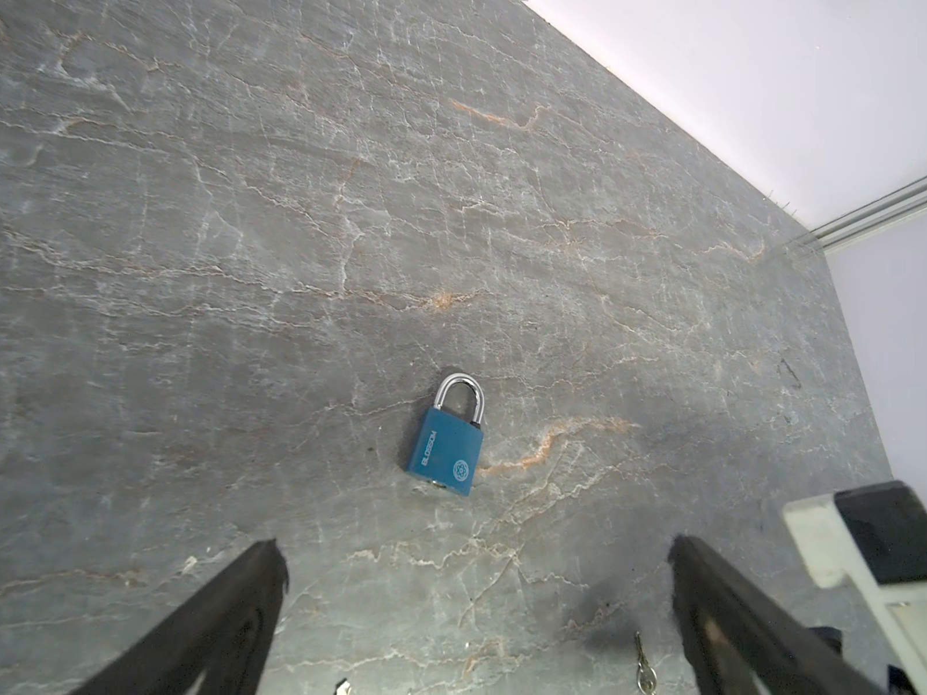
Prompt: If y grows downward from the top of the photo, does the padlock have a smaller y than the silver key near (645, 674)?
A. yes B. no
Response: A. yes

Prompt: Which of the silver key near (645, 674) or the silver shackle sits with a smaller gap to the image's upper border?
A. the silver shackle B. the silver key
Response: A. the silver shackle

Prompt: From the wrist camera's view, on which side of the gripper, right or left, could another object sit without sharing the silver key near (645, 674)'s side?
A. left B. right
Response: A. left

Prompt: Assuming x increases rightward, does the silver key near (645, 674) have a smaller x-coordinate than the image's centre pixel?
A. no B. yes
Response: A. no

